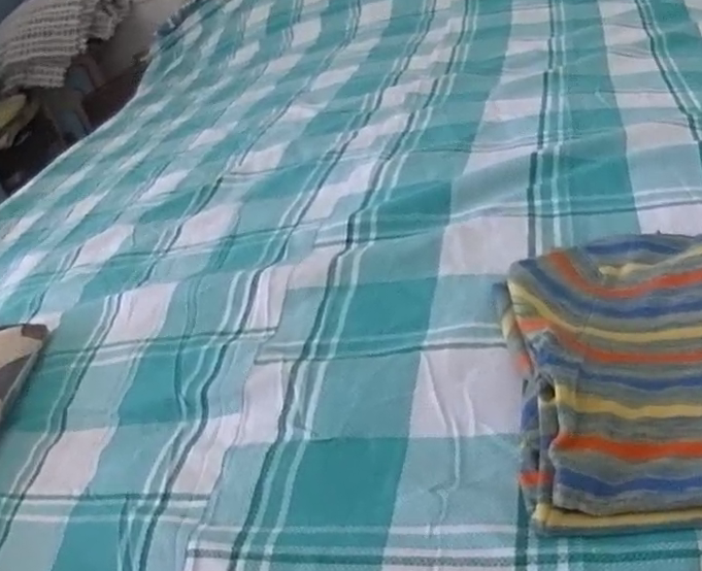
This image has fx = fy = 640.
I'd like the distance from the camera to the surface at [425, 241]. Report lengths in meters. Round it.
0.57
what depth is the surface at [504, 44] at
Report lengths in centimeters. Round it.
108
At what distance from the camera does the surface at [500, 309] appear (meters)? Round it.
0.47
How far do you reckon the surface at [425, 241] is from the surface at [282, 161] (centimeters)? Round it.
35
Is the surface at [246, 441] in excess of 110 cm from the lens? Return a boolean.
False
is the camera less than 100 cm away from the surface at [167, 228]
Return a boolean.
True
